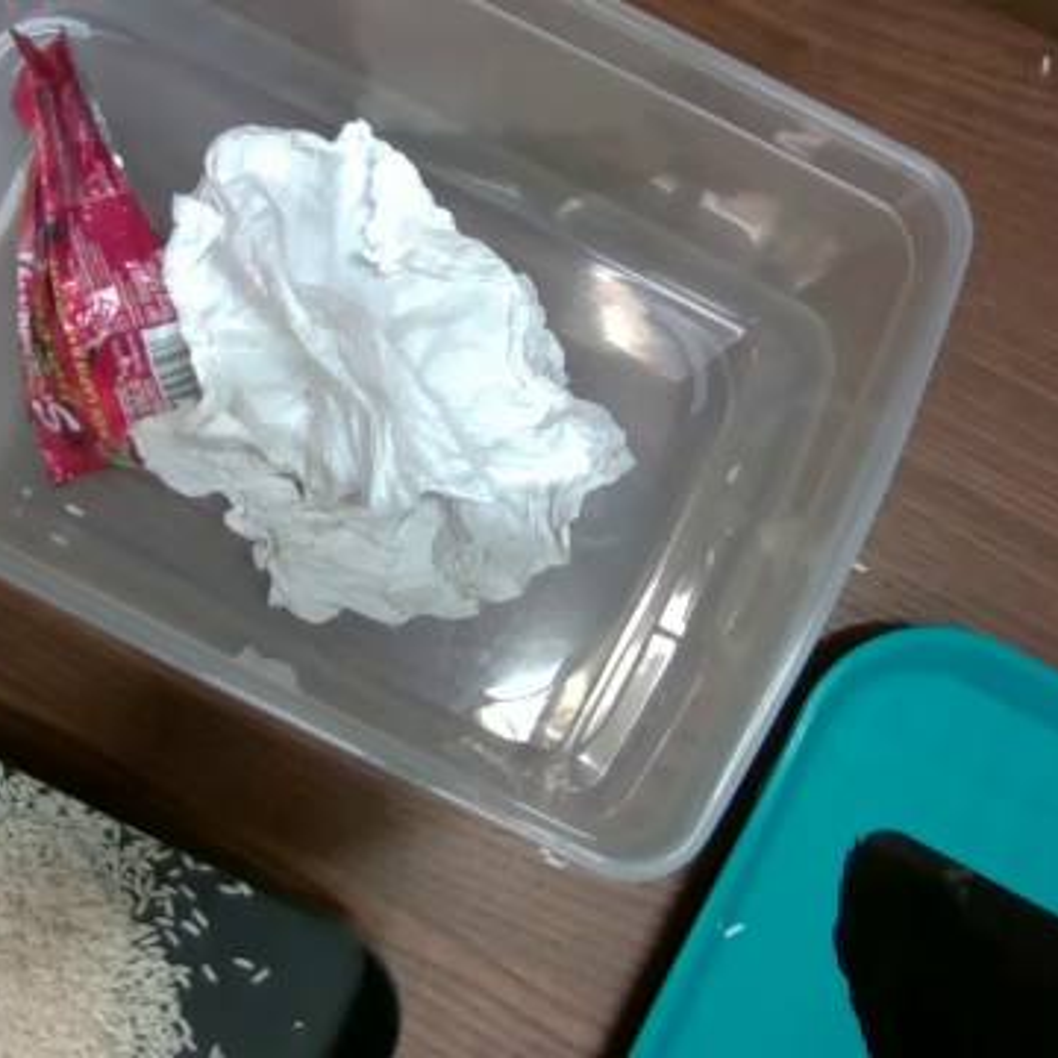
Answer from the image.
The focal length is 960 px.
Prompt: Is the white tissue more than 20 cm in width? Answer in JSON.
Response: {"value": false}

Prompt: Identify the direction, left or right, in which the red wrapper must move to be horizontally centred in the picture. Answer in JSON.
Response: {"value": "right"}

Prompt: If you use the white tissue as a reference, is the red wrapper on the left or the right in the photo? Answer in JSON.
Response: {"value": "left"}

